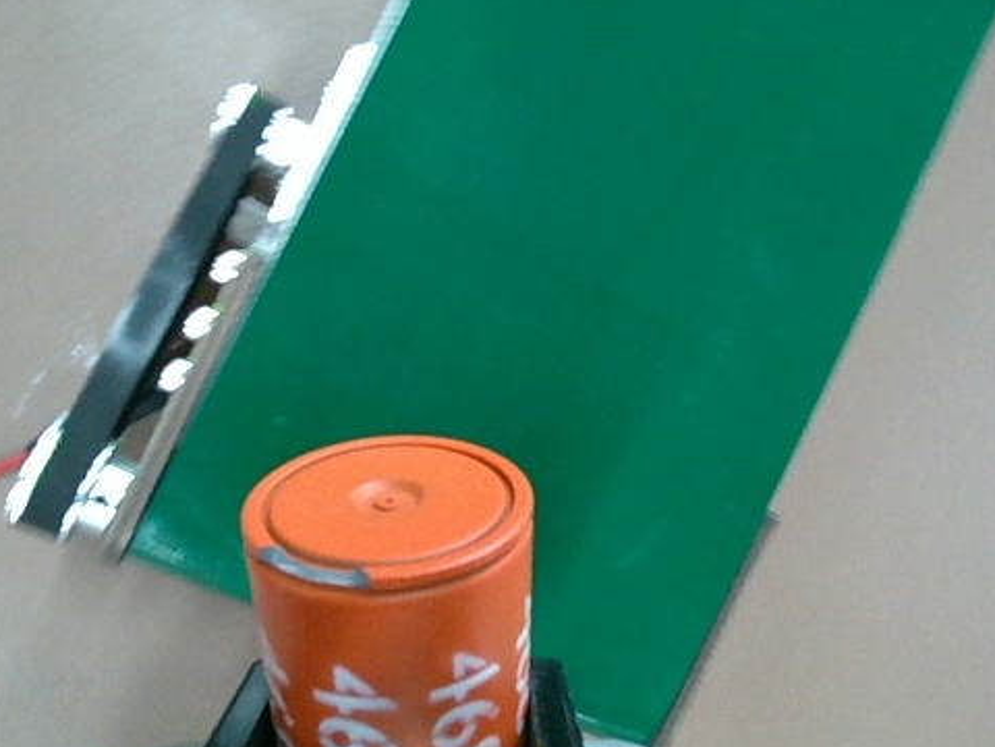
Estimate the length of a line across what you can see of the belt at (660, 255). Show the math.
True size ≈ 14.5 cm
Edge pixels: (353, 112), (843, 341)
Size in pixels = √((843 − 353)² + (341 − 112)²) = 541 px
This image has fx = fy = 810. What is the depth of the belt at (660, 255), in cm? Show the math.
Depth = focal length × true size ÷ size in pixels = 810 × 14.5 ÷ 541 = 21.7 cm
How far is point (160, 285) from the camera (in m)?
0.195
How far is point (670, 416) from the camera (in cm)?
21.3
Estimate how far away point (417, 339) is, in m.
0.196
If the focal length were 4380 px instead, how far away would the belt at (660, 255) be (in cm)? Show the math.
Depth = focal length × true size ÷ size in pixels = 4380 × 14.5 ÷ 541 = 117.4 cm
